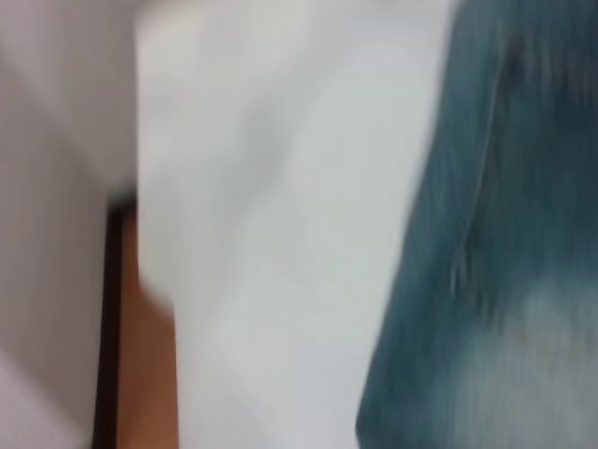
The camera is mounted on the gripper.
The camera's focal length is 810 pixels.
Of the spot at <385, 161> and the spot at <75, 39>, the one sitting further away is the spot at <75, 39>.
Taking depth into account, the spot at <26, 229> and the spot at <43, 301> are 0.15 meters apart.
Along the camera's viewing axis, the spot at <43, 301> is 1.58 meters out.
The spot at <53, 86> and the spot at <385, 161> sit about 1.28 meters from each other.
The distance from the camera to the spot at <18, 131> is 1.76 meters.
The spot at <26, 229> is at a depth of 1.62 meters.
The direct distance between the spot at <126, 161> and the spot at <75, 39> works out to 0.29 meters.
